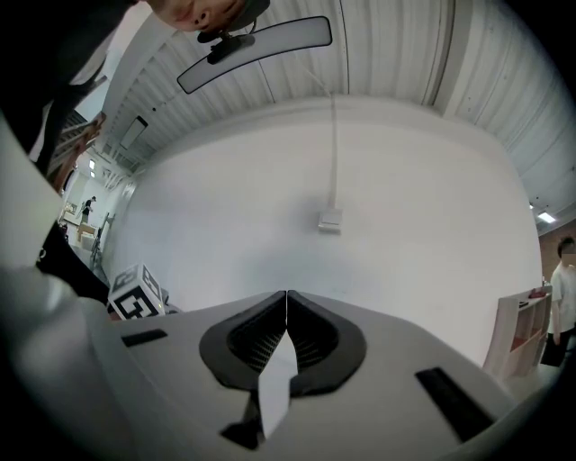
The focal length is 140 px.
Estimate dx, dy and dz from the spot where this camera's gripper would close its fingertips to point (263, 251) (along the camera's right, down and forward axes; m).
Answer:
(-0.107, 0.054, 0.480)

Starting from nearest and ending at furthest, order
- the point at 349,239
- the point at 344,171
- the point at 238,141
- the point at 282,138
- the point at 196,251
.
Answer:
the point at 349,239, the point at 344,171, the point at 196,251, the point at 282,138, the point at 238,141

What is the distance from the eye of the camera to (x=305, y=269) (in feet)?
1.69

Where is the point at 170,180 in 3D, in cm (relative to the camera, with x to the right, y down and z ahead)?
(-121.4, -47.9, 109.6)

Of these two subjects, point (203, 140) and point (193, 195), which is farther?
point (203, 140)

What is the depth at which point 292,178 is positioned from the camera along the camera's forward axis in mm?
670

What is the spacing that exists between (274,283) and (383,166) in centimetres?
74.9

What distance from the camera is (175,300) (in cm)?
63.4

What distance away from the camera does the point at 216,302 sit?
1.857 ft

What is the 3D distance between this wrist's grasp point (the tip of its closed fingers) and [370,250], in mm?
487

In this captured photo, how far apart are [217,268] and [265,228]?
1.053 ft

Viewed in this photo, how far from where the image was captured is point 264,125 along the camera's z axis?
925mm

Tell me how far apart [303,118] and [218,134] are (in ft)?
2.80

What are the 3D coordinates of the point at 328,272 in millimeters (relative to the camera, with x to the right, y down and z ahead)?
(147, 171, 491)

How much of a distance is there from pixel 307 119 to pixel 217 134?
0.90 meters

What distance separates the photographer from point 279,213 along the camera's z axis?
0.62 metres

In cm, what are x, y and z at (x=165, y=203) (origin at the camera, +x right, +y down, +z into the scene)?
(-112.9, -21.3, 98.1)

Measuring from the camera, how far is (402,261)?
1.395 feet

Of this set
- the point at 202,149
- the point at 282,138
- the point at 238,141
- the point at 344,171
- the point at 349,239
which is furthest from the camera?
the point at 202,149

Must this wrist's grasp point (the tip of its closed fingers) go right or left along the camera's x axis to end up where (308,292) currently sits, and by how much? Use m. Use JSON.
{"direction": "right", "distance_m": 0.079}

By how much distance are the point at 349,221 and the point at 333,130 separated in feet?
2.01

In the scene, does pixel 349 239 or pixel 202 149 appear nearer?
pixel 349 239

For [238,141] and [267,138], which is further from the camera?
[238,141]

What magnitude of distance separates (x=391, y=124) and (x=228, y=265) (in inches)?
50.59

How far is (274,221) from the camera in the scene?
2.031ft

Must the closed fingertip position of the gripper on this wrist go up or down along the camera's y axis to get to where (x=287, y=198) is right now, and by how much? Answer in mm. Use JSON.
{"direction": "up", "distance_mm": 190}

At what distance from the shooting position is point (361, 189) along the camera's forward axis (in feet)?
1.83
